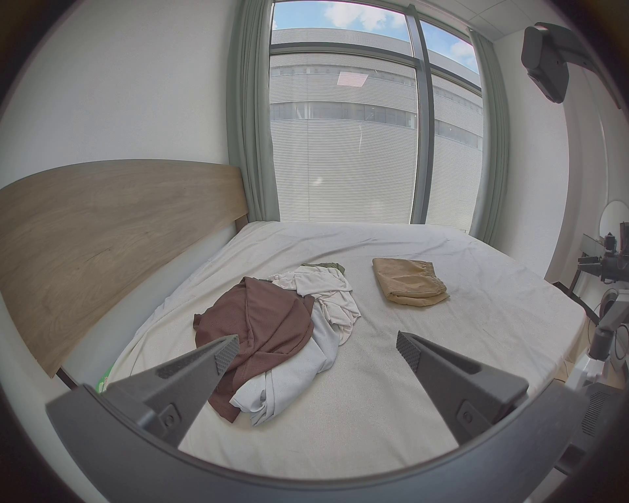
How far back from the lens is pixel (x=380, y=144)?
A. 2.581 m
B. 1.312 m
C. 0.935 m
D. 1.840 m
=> B
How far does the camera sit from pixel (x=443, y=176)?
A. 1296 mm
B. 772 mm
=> A
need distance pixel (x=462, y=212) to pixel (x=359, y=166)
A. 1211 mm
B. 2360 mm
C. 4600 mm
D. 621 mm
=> A
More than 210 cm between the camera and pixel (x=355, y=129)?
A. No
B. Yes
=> A
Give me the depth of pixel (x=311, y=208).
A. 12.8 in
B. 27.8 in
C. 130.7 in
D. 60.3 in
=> D
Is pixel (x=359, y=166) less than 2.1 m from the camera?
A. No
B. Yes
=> B
